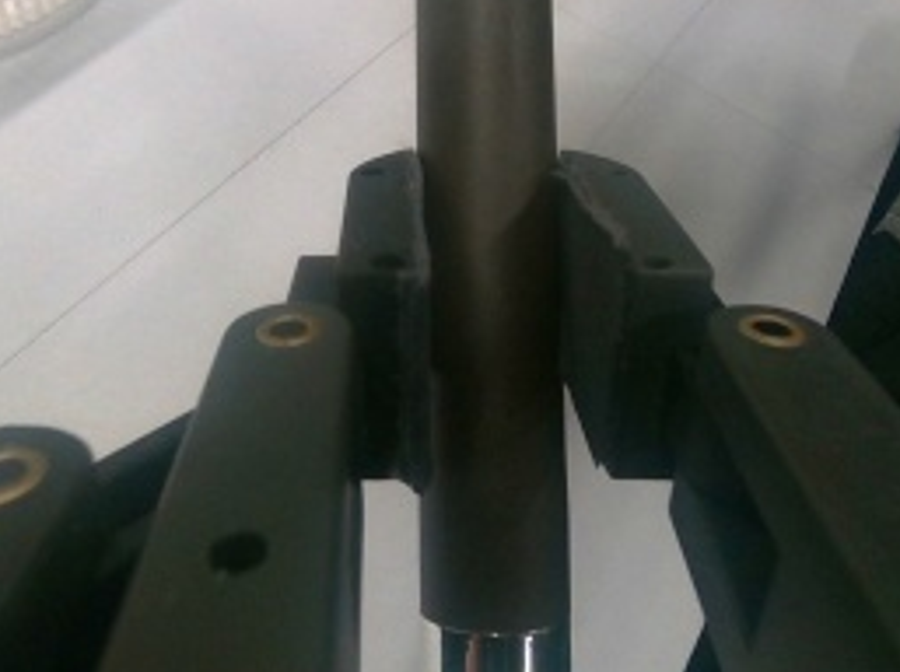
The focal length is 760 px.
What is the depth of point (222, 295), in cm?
23.9
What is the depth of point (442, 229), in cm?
10.1
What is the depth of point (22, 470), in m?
0.06
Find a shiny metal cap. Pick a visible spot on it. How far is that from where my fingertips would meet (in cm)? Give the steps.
Where the fingertips would meet: pixel (471, 257), depth ≈ 10.8 cm
Shiny metal cap: pixel (495, 663), depth ≈ 10.1 cm
Forward = object depth - fingertip depth = 10.1 - 10.8 = -0.7 cm
Right of the fingertips ≈ 0.3 cm
Down from the fingertips ≈ 5.5 cm
Straight-line distance = sqrt(forward^2 + right^2 + down^2) = sqrt((-0.7)^2 + 0.3^2 + 5.5^2) = 5.6 cm
